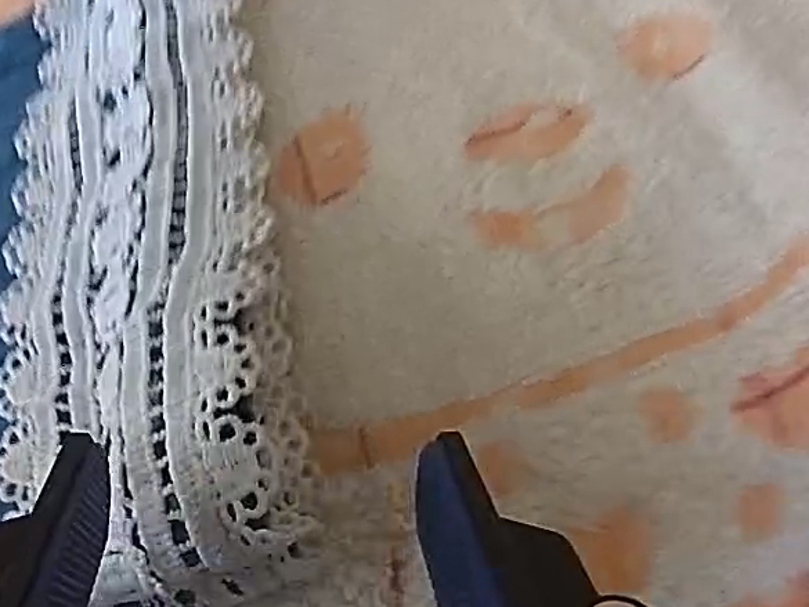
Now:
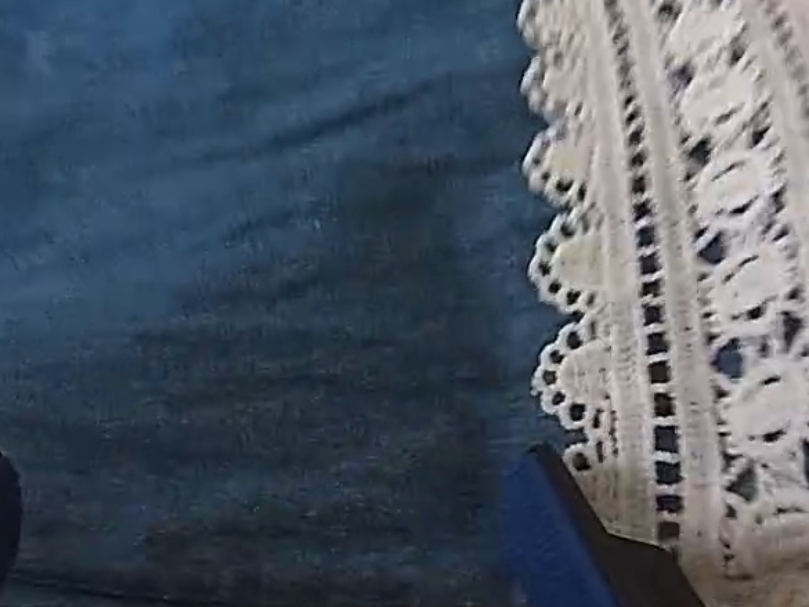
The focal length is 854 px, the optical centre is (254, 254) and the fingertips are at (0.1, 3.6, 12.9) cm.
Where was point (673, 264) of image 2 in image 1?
[79, 375]
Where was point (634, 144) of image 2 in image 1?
[57, 286]
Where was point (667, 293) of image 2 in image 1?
[72, 398]
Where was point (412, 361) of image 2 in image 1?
out of view
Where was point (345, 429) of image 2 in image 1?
out of view
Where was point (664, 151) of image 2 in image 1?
[79, 285]
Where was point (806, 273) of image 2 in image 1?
[127, 370]
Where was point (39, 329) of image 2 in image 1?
out of view
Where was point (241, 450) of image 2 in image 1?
out of view
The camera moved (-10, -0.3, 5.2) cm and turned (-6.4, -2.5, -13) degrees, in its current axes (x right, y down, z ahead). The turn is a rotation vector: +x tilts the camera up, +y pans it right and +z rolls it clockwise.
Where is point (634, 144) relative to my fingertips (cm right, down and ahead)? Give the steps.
In image 1: (57, 286)
Lens distortion: noticeable, but triangulation still works here
Corrected for the turn = (57, 286) rotated by (6.4, 2.5, 13) degrees = (103, 151)
Disparity in x = 103 − 634 = -531 px
Pixels from centre = 103 − 254 = -151 px
Depth = (focal length × move right − pixels from centre × move ahead) ÷ disparity = (854 × (-10) − (-151) × 5.2) ÷ (-531) = (-8540 − (-785.2)) ÷ (-531) = -7754.8 ÷ (-531) = 14.6 cm
Right of the camera ≈ 7.0 cm
Down from the camera ≈ -2.0 cm
Offset = (right, down, depth) − fingertips = (7.0, -2.0, 14.6) − (0.1, 3.6, 12.9) = (6.9, -5.6, 1.7) cm
Would the fingertips close on that exact spot? no
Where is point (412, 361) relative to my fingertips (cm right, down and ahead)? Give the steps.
In image 1: out of view, so can't triangulate
Depth ≈ 13.7 cm
Right of the camera = (x − centre x) × depth ÷ focal length = (412 − 254) × 13.7 ÷ 854 = 2.5 cm
Down from the camera = (y − centre y) × depth ÷ focal length = (361 − 254) × 13.7 ÷ 854 = 1.7 cm
Offset = (right, down, depth) − fingertips = (2.5, 1.7, 13.7) − (0.1, 3.6, 12.9) = (2.4, -1.9, 0.8) cm
Would the fingertips close on that exact spot? maybe
